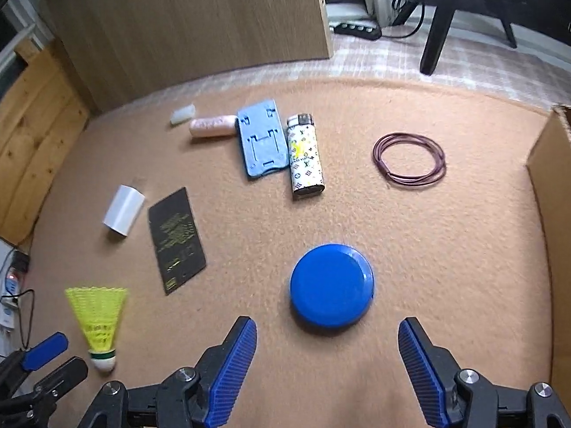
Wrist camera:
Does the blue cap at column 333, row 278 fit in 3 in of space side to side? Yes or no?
yes
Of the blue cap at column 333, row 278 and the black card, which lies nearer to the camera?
the blue cap
